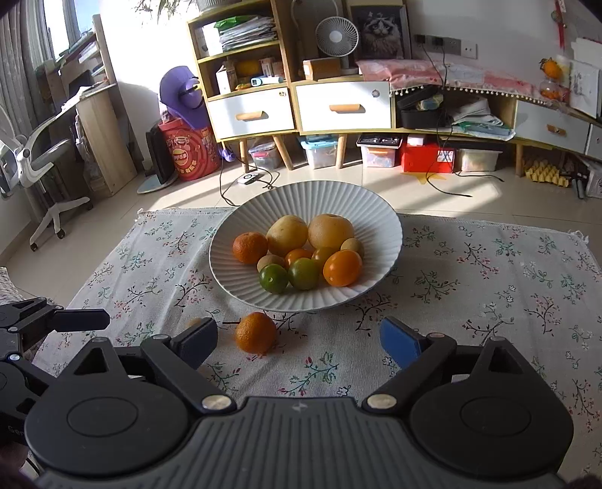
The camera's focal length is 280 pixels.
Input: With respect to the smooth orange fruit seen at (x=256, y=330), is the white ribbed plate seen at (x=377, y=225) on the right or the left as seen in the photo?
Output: right
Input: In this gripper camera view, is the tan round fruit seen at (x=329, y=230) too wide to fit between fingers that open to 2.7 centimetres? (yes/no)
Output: yes
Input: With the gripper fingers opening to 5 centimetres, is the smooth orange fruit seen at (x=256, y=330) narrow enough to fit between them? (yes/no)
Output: yes
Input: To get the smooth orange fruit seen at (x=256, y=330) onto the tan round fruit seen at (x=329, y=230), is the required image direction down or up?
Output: up
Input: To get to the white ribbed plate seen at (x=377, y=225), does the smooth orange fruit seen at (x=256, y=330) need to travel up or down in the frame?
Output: up
